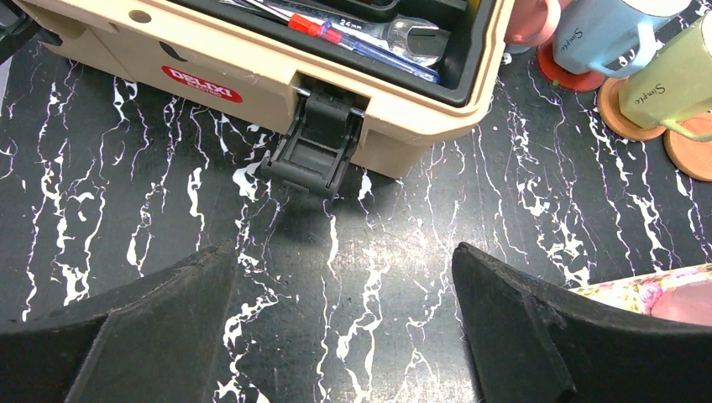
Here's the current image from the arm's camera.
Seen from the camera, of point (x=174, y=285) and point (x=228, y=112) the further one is point (x=228, y=112).
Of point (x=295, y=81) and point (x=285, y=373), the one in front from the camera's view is point (x=295, y=81).
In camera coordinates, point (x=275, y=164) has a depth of 231 millimeters.
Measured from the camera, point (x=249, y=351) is 340 millimeters away.
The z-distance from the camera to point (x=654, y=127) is 412 millimeters.
